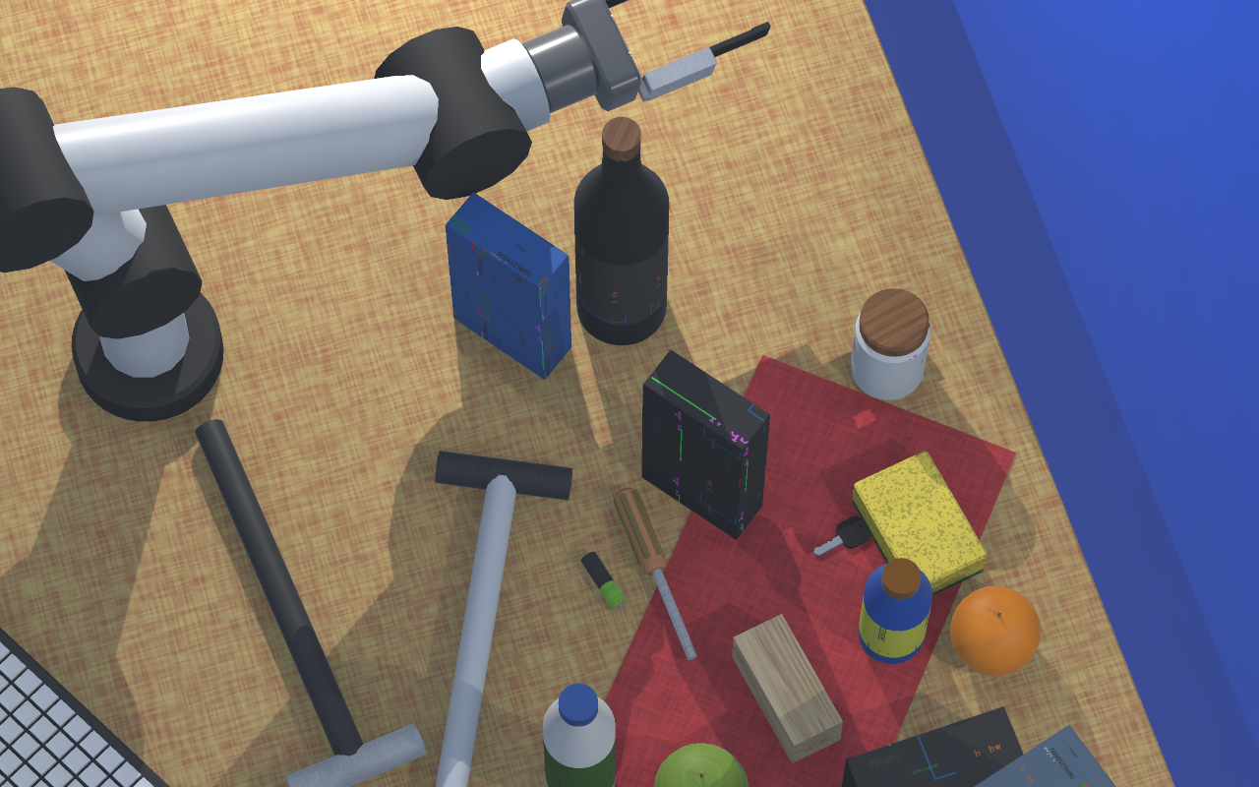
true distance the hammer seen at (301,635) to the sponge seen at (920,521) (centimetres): 51
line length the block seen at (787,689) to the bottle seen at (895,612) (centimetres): 11
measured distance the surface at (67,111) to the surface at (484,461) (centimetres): 50
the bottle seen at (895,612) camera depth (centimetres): 297
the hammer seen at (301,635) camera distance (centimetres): 304
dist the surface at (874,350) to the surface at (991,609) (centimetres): 23
